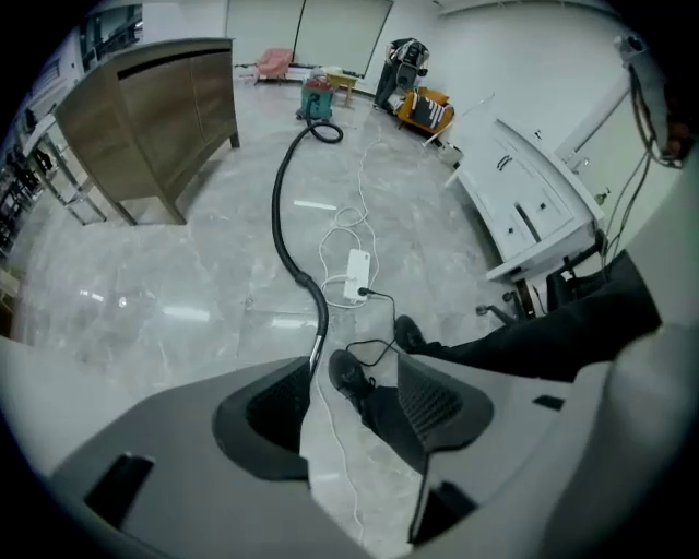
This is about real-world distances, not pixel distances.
The distance separating pixel (397, 171) and pixel (442, 166) is roughly 90.9 centimetres.
From the viewpoint of this photo, pixel (442, 166) is 154.2 centimetres away.
The Euclidean distance from pixel (372, 295) to pixel (416, 297) measures 21.2 centimetres.
The distance between the lens and pixel (270, 310) is 53.5 centimetres.
The estimated depth of pixel (394, 234) from the camera is 83.8 centimetres.
Seen from the camera, pixel (397, 171) lies at a depth of 114.7 centimetres.
